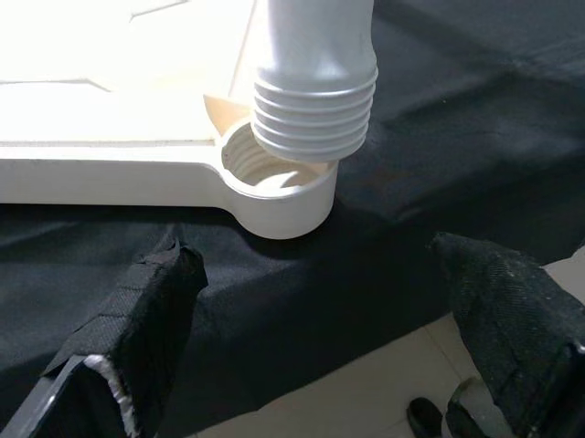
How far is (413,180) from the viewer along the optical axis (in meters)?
0.206

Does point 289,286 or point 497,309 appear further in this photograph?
point 289,286

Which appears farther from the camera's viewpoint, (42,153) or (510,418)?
(42,153)

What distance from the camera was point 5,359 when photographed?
154 mm

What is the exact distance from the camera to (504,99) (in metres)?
0.249

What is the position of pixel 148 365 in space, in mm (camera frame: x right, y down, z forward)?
(-28, 28, 70)

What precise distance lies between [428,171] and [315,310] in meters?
0.101

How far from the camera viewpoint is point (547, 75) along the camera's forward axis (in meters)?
0.266

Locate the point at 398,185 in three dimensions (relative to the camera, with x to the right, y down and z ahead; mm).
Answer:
(56, -18, 203)

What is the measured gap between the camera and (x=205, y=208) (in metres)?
0.200

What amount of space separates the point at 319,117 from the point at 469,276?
2.65 inches

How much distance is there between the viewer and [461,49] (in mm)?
293

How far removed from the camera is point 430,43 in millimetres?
302

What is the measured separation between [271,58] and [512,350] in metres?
0.103

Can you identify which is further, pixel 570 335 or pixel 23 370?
pixel 23 370

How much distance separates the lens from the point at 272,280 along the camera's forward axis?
177 millimetres

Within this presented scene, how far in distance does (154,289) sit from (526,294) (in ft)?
0.236
